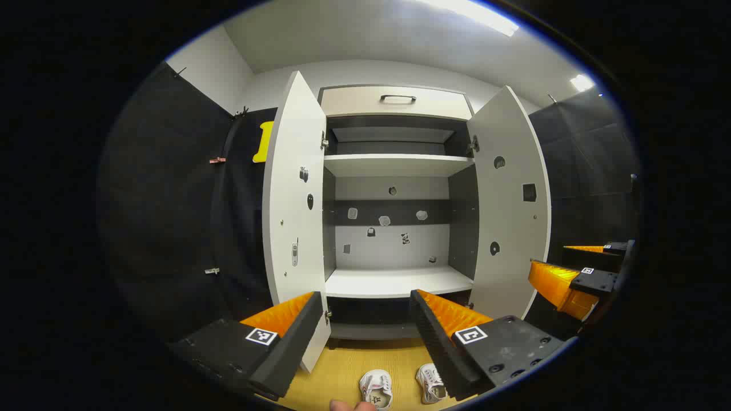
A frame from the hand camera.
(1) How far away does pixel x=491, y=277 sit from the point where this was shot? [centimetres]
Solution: 36.2cm
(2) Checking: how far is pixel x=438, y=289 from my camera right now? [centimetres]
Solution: 46.0cm
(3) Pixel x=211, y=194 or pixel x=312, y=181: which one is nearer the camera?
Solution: pixel x=312, y=181
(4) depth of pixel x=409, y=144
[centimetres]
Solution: 75.2cm
